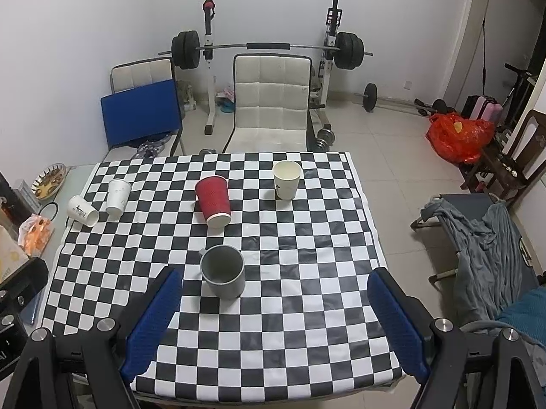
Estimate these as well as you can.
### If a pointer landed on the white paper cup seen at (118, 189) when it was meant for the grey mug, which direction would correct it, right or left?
right

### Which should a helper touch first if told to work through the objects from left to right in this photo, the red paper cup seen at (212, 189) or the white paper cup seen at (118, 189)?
the white paper cup

